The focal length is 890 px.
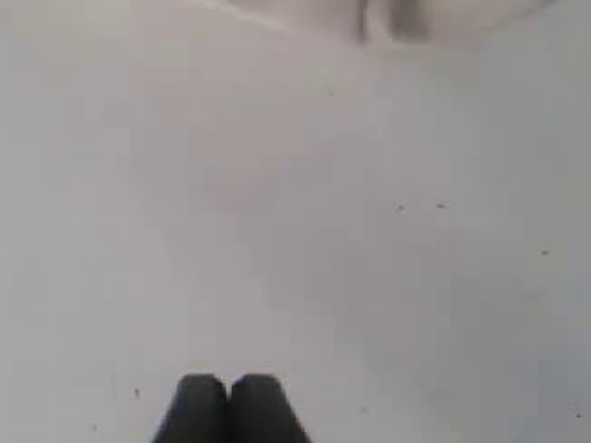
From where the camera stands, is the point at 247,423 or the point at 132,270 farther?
the point at 132,270

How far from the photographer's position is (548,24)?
309 mm

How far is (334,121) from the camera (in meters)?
0.295

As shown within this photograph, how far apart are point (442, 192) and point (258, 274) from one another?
0.214 feet

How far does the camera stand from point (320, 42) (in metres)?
0.300

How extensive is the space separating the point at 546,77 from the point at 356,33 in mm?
64

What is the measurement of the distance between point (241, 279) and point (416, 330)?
0.056 m

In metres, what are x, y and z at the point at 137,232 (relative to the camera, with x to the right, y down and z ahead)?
(-0.050, 0.004, 0.281)

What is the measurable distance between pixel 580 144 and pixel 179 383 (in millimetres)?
150

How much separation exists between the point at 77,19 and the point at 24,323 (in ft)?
0.335

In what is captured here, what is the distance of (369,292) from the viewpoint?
0.935 feet

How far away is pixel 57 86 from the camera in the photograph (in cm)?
28.8

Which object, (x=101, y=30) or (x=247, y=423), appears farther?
(x=101, y=30)

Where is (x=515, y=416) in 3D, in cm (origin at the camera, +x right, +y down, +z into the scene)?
(6.6, 5.9, 28.1)

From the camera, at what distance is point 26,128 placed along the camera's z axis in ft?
0.933

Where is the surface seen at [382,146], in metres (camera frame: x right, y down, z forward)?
(0.028, -0.024, 0.295)

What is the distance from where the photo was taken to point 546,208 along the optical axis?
11.66 inches

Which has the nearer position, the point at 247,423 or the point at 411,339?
the point at 247,423

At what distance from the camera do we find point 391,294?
286 millimetres

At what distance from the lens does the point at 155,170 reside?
28.6 centimetres

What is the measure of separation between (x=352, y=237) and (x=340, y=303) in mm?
21
